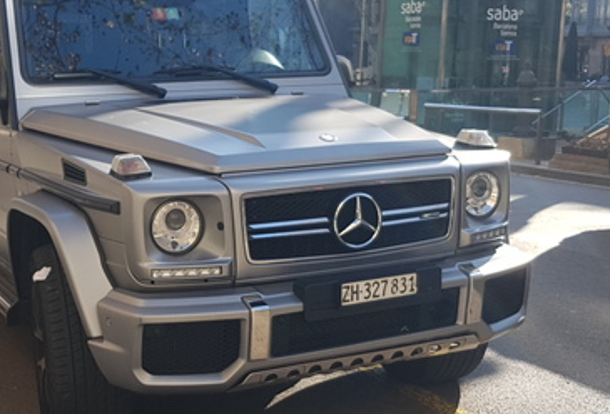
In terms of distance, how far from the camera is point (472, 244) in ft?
15.6

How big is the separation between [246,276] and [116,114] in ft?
3.99

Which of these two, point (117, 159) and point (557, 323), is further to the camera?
point (557, 323)

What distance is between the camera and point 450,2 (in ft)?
73.9

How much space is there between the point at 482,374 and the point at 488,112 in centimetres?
1430

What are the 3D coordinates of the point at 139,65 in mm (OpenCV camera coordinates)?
(-844, -720, 5497)

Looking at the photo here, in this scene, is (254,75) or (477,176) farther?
(254,75)

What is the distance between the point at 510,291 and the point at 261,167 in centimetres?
137

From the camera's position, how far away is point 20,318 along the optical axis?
17.1 feet

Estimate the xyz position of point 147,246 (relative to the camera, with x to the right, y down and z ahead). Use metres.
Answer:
(-0.59, 0.15, 4.04)

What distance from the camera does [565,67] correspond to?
29737 millimetres

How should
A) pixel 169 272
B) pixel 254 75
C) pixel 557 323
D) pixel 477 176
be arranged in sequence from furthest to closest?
1. pixel 557 323
2. pixel 254 75
3. pixel 477 176
4. pixel 169 272

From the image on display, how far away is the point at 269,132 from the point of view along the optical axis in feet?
15.0

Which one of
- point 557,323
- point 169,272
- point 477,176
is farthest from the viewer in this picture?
point 557,323

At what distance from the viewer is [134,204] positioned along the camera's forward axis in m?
4.01

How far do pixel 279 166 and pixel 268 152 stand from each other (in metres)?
0.08

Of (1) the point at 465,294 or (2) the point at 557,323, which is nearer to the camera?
(1) the point at 465,294

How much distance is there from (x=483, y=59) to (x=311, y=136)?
19.2 m

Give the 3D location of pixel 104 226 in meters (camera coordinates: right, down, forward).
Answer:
(-0.78, 0.07, 4.19)

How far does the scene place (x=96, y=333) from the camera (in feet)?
13.6

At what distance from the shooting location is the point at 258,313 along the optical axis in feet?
13.2

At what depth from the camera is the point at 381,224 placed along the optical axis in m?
4.46

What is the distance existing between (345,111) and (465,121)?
50.7 feet
